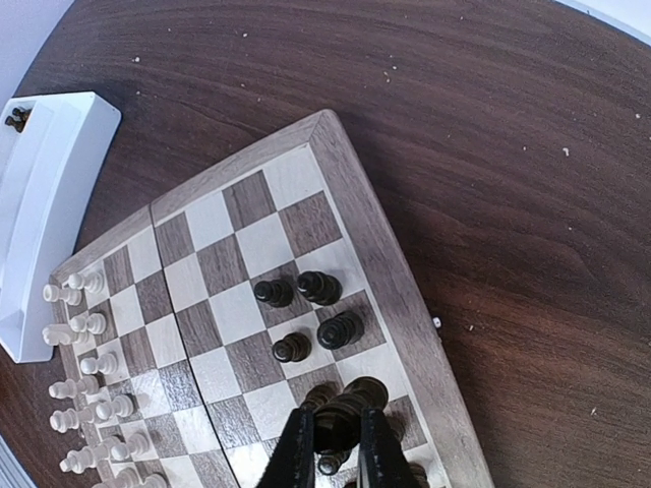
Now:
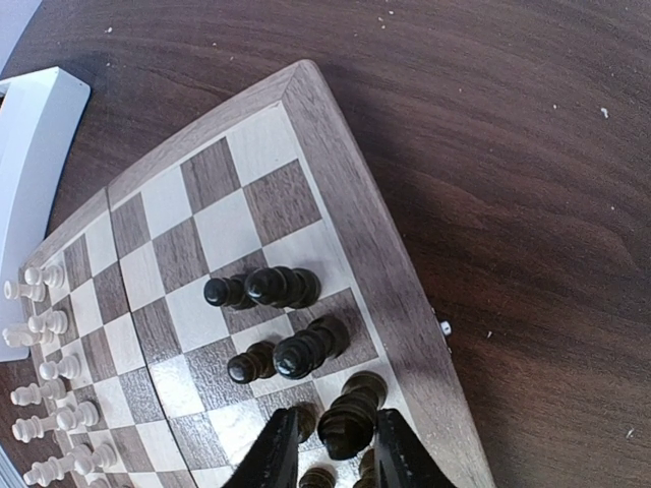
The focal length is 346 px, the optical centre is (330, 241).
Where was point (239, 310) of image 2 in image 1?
[276, 308]
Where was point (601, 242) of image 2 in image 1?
[560, 255]
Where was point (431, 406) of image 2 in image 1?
[427, 380]
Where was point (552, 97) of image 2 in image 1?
[523, 140]
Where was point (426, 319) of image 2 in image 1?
[422, 313]
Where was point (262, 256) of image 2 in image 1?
[295, 266]
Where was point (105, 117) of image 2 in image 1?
[138, 142]
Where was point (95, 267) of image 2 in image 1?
[137, 275]
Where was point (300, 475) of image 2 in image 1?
hidden
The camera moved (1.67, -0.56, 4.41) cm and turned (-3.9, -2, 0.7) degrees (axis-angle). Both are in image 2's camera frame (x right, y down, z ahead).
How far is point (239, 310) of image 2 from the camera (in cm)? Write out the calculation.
Same point in image 1: (276, 308)
Lens distortion: small
With the camera's turn undone = (276, 308) rotated by (3.9, 2, -0.7) degrees = (289, 284)
Parallax in x = 289 − 239 = 50 px
Pixels from centre = 289 − 330 = -41 px
Depth = (focal length × move right − pixels from centre × move ahead) ÷ parallax = (346 × 1.67 − (-41) × 4.41) ÷ 50 = (577.82 − (-180.81)) ÷ 50 = 758.63 ÷ 50 = 15.2 cm
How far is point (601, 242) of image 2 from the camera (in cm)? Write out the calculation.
Same point in image 1: (560, 255)
Lens distortion: too large to triangulate
Depth ≈ 13.3 cm
